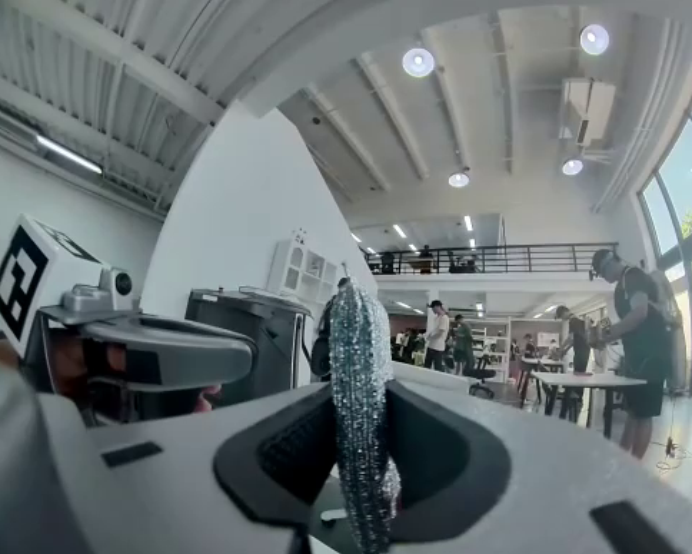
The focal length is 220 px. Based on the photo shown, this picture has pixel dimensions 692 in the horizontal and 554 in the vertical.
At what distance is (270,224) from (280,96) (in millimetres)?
1419

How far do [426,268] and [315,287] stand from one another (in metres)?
4.083

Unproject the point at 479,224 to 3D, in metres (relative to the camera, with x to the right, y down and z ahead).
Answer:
(3.738, -1.500, 5.236)

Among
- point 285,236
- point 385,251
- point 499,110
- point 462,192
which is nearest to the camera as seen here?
point 285,236

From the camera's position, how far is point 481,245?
533.4 cm

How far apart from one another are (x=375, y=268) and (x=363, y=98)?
4705 millimetres

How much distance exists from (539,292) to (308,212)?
555.2 centimetres

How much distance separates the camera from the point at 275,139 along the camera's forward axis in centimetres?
207.7

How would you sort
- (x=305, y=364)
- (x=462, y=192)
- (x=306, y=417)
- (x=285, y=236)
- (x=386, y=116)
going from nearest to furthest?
(x=306, y=417) → (x=305, y=364) → (x=285, y=236) → (x=386, y=116) → (x=462, y=192)

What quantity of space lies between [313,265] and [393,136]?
417.8cm

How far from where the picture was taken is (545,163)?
369.0 cm

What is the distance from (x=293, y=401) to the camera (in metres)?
0.083

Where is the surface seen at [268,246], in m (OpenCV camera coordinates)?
(-0.908, -0.346, 2.422)

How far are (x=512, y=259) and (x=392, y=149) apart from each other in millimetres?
4361

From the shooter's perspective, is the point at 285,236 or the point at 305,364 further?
the point at 285,236

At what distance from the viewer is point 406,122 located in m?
4.265

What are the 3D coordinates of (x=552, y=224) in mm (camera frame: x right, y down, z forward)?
(5333, -1386, 4019)

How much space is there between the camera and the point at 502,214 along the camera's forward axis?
15.454 feet

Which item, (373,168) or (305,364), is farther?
(373,168)

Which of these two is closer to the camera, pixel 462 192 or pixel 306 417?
pixel 306 417

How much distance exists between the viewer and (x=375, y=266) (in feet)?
22.070

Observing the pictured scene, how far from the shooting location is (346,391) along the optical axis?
0.282ft

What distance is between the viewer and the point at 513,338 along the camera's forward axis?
4.094 meters
